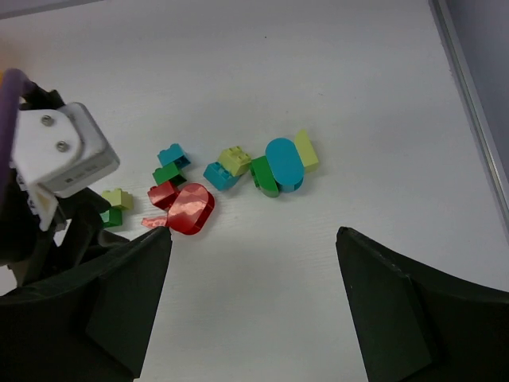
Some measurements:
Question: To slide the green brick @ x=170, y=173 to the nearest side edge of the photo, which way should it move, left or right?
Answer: left

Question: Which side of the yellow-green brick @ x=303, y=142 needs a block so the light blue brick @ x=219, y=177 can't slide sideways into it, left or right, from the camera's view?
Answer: left

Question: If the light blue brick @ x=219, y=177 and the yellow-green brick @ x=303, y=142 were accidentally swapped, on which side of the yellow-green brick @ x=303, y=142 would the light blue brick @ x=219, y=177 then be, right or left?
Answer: right

